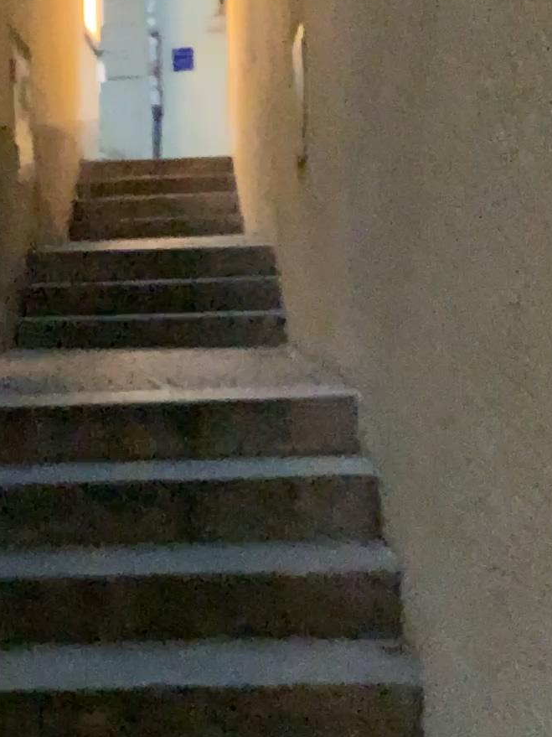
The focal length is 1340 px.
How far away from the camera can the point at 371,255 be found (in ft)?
10.8

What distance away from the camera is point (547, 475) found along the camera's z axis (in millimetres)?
1775

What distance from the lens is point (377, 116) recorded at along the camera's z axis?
3164 millimetres

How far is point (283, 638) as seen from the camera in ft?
10.3

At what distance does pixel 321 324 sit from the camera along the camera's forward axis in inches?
192

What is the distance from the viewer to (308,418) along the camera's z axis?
379 centimetres

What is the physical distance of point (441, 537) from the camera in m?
2.51

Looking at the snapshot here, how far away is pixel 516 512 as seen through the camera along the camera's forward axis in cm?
194
